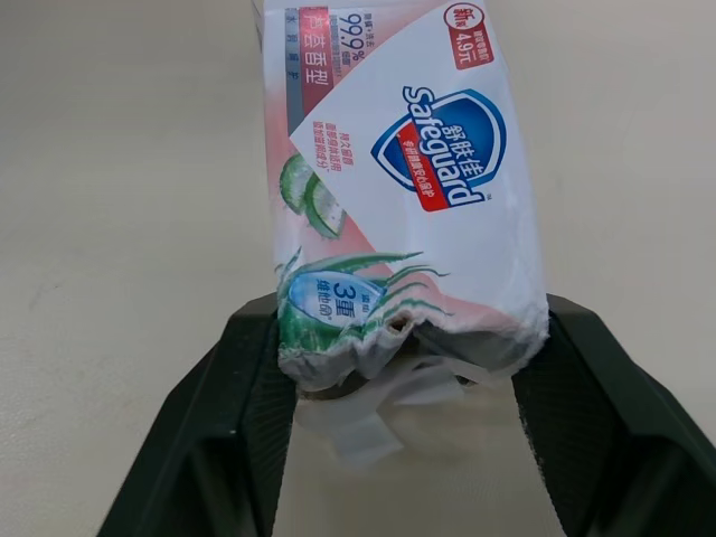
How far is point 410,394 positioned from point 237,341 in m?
0.038

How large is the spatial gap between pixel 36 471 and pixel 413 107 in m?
0.117

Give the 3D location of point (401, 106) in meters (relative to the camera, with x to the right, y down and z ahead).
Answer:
(0.009, -0.035, 0.095)

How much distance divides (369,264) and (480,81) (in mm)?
52

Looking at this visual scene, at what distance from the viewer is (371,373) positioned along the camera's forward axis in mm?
78

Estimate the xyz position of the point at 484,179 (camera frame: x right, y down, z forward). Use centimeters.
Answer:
(2.4, -1.8, 8.6)

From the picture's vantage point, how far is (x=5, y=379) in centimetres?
10.7

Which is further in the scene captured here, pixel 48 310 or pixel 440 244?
pixel 48 310

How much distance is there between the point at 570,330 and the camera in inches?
2.76

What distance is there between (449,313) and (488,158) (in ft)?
0.120

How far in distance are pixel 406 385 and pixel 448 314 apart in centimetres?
2.3

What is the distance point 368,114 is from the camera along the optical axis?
0.310 ft

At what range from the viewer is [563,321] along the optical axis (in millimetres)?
72

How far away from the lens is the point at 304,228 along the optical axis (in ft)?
0.264

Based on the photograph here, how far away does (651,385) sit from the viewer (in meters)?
0.063

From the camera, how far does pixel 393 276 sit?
7.5 centimetres

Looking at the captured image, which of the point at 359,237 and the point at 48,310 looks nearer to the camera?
the point at 359,237

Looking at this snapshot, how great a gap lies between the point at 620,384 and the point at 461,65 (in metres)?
0.074

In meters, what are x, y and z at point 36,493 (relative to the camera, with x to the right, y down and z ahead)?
(-0.072, 0.050, 0.096)

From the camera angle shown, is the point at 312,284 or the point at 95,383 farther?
the point at 95,383

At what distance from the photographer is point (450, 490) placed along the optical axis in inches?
3.52
